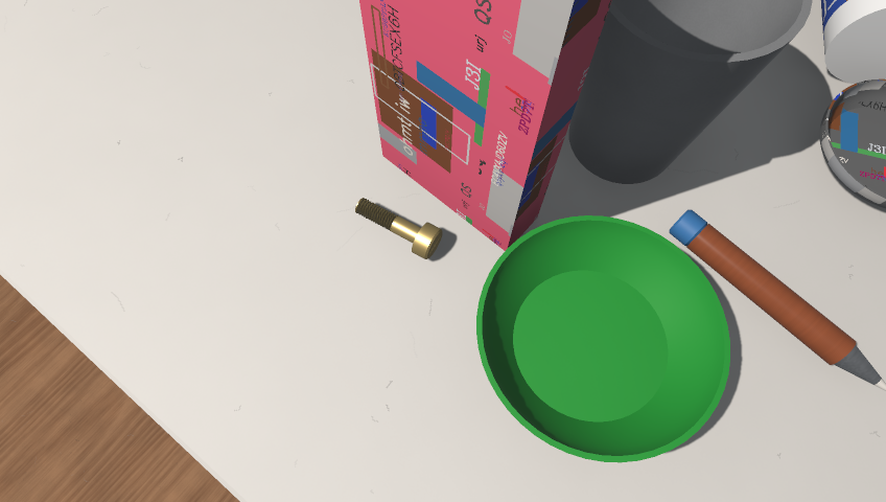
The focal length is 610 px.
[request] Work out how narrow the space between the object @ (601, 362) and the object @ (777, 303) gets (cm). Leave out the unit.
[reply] 1.9
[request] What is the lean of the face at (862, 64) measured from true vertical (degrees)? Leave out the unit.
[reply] 0
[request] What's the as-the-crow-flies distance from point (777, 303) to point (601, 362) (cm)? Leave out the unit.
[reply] 7.8
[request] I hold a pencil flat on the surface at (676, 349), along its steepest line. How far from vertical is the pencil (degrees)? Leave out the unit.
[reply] 41
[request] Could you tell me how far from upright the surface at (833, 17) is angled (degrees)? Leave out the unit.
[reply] 0
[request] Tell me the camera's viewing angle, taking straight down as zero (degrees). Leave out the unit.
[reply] 23
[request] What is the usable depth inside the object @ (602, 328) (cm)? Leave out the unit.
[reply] 2.1
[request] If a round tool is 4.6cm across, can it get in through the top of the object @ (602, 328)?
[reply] Yes.
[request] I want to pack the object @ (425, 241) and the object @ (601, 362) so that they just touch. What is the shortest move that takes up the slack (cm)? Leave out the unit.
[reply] 3.0
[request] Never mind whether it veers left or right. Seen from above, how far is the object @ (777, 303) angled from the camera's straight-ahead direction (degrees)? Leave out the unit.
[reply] 45
